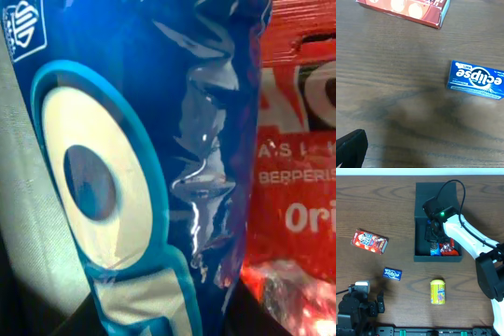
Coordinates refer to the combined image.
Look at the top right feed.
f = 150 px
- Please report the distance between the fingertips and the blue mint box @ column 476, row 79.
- 4.9 in.
